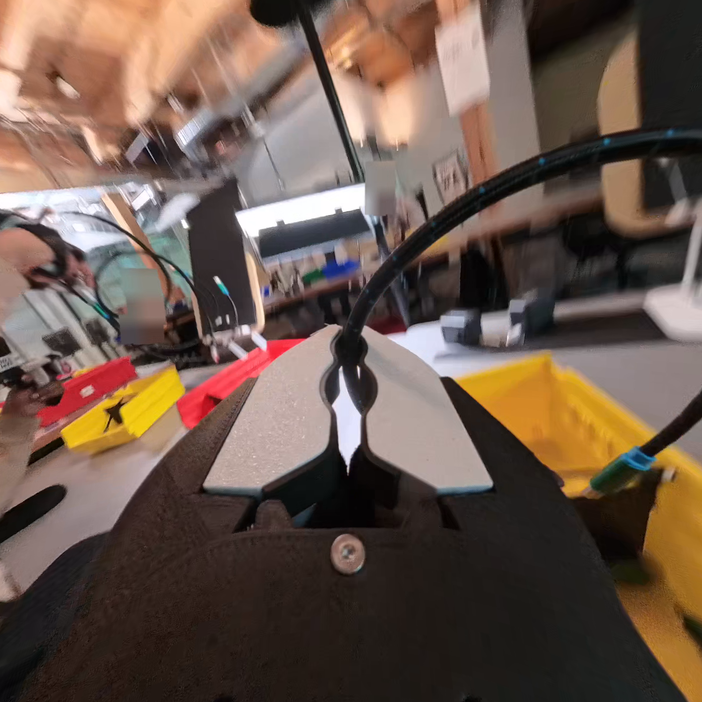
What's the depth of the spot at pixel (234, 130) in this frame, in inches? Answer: The camera is 156.1 inches from the spot at pixel (234, 130).
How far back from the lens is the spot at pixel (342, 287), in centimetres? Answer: That's 227.9 centimetres.
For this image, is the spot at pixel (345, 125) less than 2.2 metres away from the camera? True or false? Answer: true
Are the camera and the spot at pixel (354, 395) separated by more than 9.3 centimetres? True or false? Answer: true
